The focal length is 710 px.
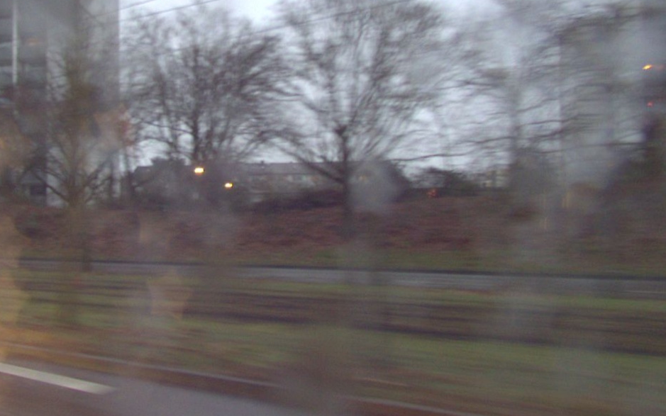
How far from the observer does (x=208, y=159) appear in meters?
38.0

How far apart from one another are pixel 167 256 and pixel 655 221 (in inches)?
763

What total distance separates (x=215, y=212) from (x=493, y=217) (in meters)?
13.0

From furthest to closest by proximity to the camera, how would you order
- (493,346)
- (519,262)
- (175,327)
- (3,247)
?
1. (3,247)
2. (519,262)
3. (175,327)
4. (493,346)

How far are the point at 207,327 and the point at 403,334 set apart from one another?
8.48ft

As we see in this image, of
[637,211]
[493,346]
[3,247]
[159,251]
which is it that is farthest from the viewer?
[3,247]

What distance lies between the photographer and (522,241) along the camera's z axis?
27.3 meters

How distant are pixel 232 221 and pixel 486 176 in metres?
12.7

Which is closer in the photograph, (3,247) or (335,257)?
(335,257)

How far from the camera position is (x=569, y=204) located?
29.4 m

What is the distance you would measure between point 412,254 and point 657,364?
20.7 meters

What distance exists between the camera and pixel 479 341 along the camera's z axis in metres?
8.70

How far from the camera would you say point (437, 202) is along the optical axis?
107 feet

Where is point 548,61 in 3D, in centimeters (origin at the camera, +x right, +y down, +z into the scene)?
(682, -464, 2494)

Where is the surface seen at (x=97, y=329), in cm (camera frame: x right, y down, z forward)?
(-304, 153, 878)

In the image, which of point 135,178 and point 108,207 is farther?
point 108,207

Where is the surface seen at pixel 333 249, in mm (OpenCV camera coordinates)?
(-96, 1659, 29748)

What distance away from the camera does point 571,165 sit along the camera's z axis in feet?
101

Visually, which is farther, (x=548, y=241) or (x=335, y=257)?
(x=335, y=257)

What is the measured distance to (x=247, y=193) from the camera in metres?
36.8

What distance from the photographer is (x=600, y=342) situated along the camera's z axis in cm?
845

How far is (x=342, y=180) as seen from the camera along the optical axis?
30.6 m

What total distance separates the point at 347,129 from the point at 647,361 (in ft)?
81.4
